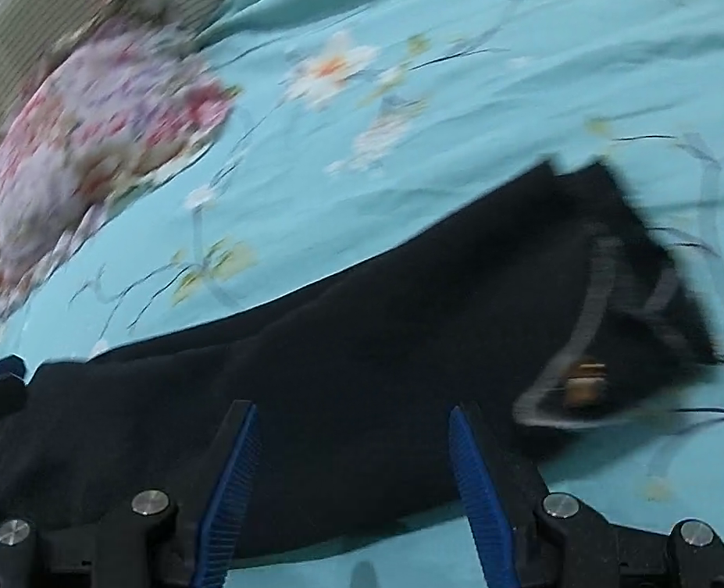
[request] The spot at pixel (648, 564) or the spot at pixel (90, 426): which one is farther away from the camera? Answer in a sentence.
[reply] The spot at pixel (90, 426) lies farther out.
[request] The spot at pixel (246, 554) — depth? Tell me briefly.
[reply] 18.8 centimeters.
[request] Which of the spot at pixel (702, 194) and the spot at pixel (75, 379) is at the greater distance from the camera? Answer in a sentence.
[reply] I'd go with the spot at pixel (75, 379).
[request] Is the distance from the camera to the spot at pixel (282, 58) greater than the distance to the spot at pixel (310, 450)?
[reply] Yes.
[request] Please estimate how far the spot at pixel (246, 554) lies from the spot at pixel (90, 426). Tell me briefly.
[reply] approx 14.6 centimeters
